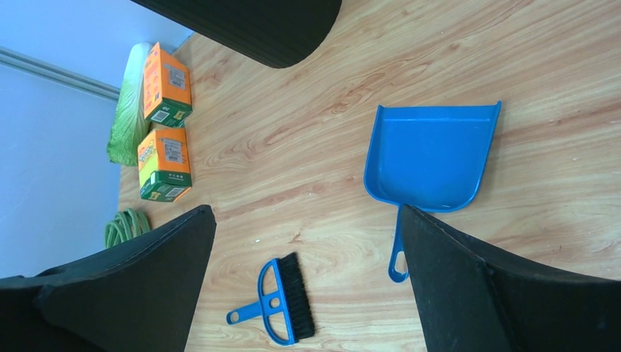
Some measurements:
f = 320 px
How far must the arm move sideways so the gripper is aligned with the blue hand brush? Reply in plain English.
For the fingers to line up with the blue hand brush, the hand should shift 0.4 inches to the left.
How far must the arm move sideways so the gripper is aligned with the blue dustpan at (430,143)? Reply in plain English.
For the fingers to line up with the blue dustpan at (430,143), the hand should shift 5.3 inches to the right.
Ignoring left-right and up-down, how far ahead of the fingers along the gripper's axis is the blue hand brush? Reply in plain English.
Projected onto the approach axis, the distance from the fingertips to the blue hand brush comes to 1.7 inches.
